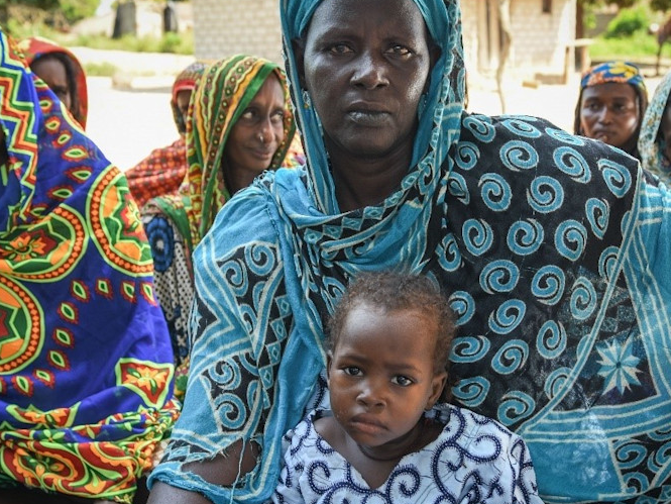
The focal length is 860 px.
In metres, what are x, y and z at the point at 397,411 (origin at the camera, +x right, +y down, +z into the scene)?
(0.12, 0.32, 1.73)

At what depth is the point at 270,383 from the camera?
204 cm

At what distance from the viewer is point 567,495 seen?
6.33 feet

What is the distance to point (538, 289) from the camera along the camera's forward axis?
1.93 m

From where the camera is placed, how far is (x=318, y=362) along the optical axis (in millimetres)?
2028

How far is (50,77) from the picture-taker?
204 inches

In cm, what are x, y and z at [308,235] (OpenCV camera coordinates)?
(-6, -4, 202)

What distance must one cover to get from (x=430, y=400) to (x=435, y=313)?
7.4 inches

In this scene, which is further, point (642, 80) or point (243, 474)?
point (642, 80)

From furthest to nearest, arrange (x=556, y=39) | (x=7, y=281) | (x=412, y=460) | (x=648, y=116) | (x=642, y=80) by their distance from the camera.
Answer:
(x=556, y=39), (x=642, y=80), (x=648, y=116), (x=7, y=281), (x=412, y=460)

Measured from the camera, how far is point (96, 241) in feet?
10.2

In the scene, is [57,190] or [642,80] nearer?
[57,190]

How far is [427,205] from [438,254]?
12 cm

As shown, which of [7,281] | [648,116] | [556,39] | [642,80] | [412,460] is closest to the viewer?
[412,460]

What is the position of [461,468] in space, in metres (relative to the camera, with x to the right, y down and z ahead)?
(0.26, 0.44, 1.77)

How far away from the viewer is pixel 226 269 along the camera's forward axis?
2.06m

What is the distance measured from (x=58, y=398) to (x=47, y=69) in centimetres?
280

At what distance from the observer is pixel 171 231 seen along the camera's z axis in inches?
158

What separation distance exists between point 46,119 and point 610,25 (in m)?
31.1

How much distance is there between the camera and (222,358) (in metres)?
2.02

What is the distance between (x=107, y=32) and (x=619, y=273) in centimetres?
2340

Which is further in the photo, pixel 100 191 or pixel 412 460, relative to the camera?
pixel 100 191

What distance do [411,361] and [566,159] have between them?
627 millimetres
